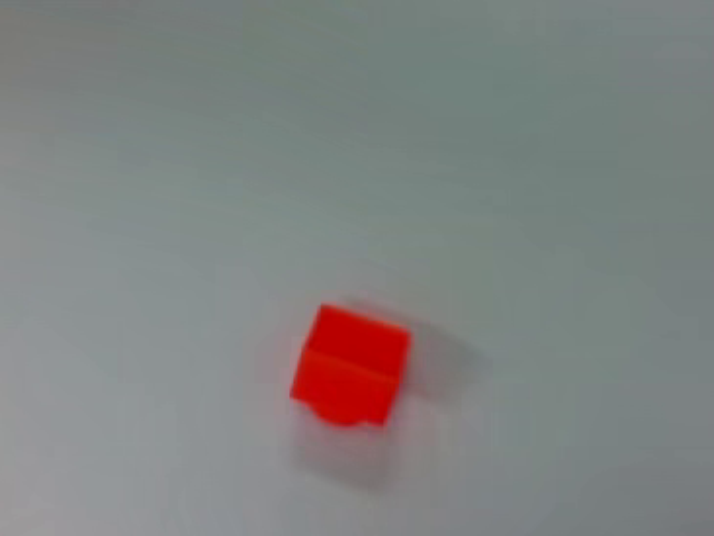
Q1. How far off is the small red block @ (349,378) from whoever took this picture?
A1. 17.8 cm

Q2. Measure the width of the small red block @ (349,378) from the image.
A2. 1.6 cm

